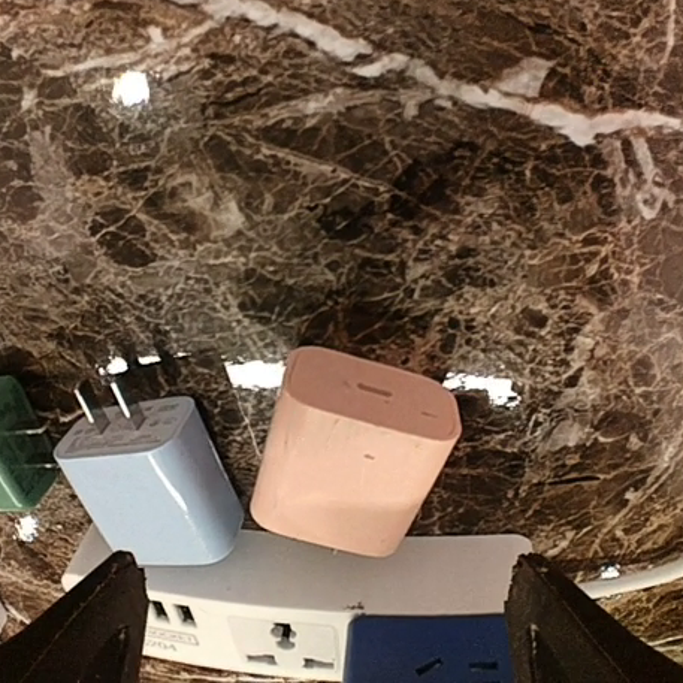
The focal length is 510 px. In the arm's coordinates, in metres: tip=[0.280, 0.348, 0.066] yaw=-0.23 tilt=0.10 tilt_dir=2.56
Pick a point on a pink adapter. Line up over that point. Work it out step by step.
Pink adapter: pixel (365, 432)
Where the gripper would land: (338, 502)
Offset right in the image ~ 0.006 m
Offset up in the image ~ 0.021 m
Image right, in the arm's axes = (cos(yaw), sin(yaw)) = (cos(-0.23), sin(-0.23)) = (0.974, -0.228)
Image up, in the arm's axes = (-sin(yaw), cos(yaw)) = (0.228, 0.974)
Move = offset right * image right + offset up * image up = 0.006 * (0.974, -0.228) + 0.021 * (0.228, 0.974) = (0.011, 0.019) m
Target = tip + move = (0.280, 0.348) + (0.011, 0.019) = (0.291, 0.367) m
Length of the move = sqrt(0.011**2 + 0.019**2) = 0.022 m
Lined up already (within 0.02 m)? 0.022 >= 0.02, so no
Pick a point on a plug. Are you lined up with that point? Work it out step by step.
Plug: pixel (139, 462)
Where the gripper would land: (338, 502)
Offset right in the image ~ -0.050 m
Offset up in the image ~ 0.007 m
Image right, in the arm's axes = (cos(yaw), sin(yaw)) = (cos(-0.23), sin(-0.23)) = (0.974, -0.228)
Image up, in the arm's axes = (-sin(yaw), cos(yaw)) = (0.228, 0.974)
Move = offset right * image right + offset up * image up = -0.050 * (0.974, -0.228) + 0.007 * (0.228, 0.974) = (-0.047, 0.018) m
Target = tip + move = (0.280, 0.348) + (-0.047, 0.018) = (0.233, 0.366) m
Length of the move = sqrt((-0.047)**2 + 0.018**2) = 0.050 m
Lined up (within 0.02 m)? 0.050 >= 0.02, so no
